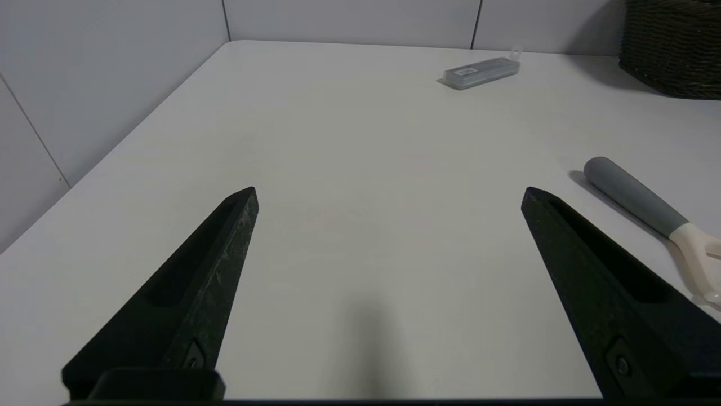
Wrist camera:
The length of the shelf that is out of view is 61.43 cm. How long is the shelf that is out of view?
The shelf is 61.43 cm long.
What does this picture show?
A white tabletop seen between two dark gripper fingers, with a few objects lying towards the back and right side.
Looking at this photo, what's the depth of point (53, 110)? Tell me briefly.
Somewhere near 299 mm.
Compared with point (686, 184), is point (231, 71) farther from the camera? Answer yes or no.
yes
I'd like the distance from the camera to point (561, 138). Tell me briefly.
Around 405 mm.
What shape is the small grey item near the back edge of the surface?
A rectangular block
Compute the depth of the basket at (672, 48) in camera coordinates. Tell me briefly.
Roughly 477 mm from the viewpoint.
